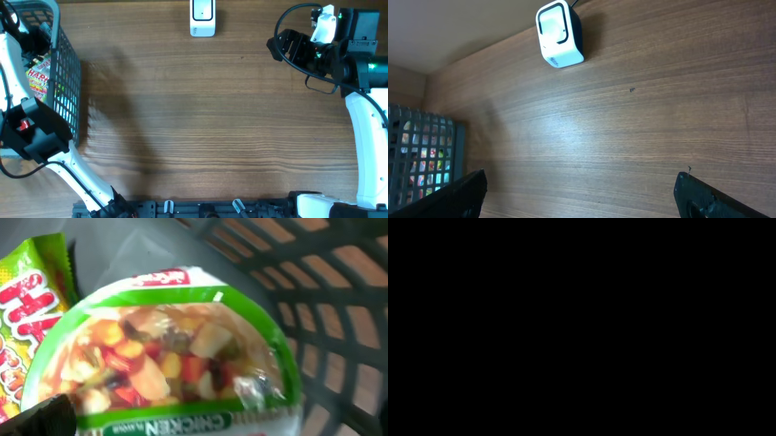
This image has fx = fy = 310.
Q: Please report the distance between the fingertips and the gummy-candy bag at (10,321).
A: 12.9 cm
